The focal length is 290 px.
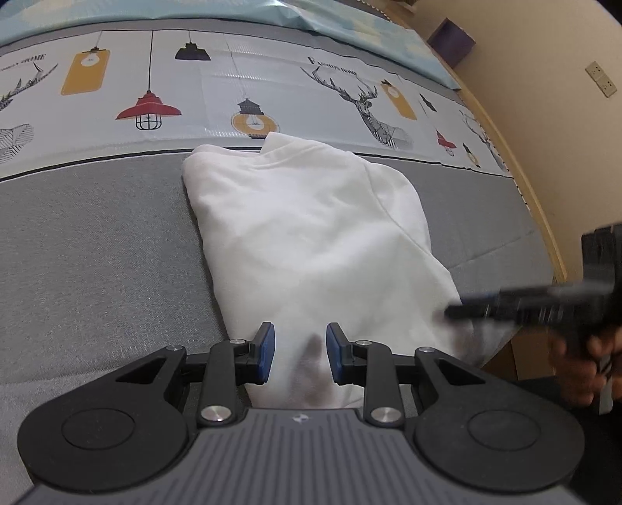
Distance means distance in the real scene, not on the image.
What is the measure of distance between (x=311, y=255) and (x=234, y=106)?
0.260 meters

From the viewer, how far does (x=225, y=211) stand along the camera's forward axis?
0.677ft

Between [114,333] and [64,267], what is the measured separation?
7.3 cm

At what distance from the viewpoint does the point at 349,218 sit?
0.723 ft

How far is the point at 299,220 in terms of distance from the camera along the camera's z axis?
207 mm

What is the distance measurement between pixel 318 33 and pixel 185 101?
481mm

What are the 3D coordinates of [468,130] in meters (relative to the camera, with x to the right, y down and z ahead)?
(0.524, -0.416, 0.750)

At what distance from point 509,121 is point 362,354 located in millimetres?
1525

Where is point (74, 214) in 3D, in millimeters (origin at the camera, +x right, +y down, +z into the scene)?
(-208, -42, 198)

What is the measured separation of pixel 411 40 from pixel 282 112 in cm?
93.7

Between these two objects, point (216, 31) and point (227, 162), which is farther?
point (216, 31)

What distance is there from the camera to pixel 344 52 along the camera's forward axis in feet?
1.867

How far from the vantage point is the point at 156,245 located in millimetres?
228

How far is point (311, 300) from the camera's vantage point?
0.178m

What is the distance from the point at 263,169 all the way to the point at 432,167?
1.319 feet

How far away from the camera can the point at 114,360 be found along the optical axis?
0.177 metres

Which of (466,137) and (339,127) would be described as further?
(466,137)

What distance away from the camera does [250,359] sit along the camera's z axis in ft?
0.328

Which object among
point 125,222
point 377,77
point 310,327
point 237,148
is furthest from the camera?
point 377,77

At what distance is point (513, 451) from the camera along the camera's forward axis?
3.9cm

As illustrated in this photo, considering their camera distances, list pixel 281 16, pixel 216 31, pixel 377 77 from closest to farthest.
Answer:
pixel 216 31
pixel 281 16
pixel 377 77

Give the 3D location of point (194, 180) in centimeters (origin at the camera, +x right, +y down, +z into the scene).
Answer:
(-9.4, -6.9, 23.1)
